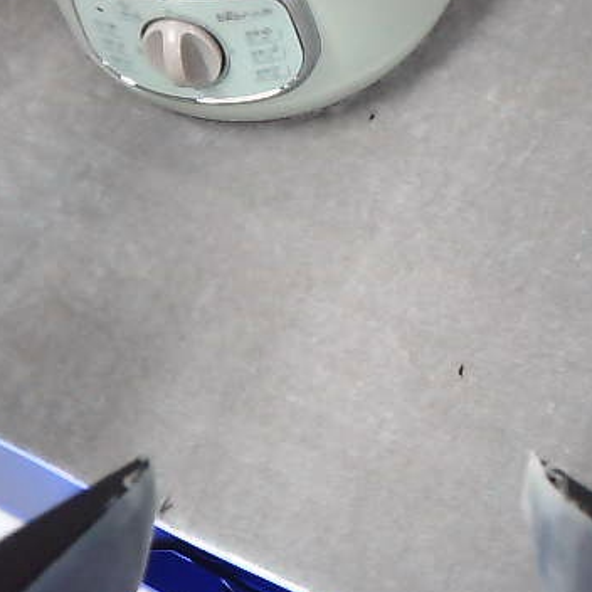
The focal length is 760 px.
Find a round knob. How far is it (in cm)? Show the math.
Pixel: (184, 52)
Edges: (145, 52), (222, 52)
Span in pixels = 222 - 145 = 77 px
Actual span ~ 3.8 cm
Distance = focal length * actual span / span in pixels = 760 * 3.8 / 77 = 37.5 cm
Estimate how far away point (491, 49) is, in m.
0.449
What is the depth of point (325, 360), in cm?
39.2
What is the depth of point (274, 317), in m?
0.404
